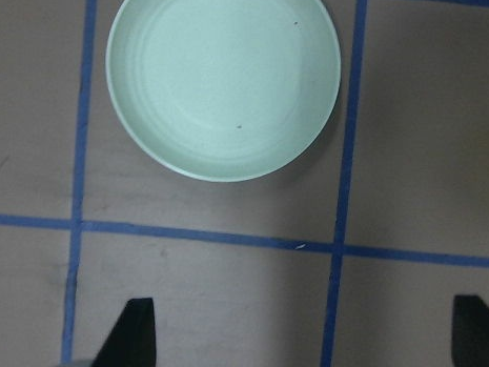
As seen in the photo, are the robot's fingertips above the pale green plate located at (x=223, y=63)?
no
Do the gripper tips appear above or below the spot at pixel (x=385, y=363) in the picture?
above
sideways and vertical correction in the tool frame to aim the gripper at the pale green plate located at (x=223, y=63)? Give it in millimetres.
left by 48, then up by 90
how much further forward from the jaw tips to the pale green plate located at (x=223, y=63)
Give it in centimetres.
29.1
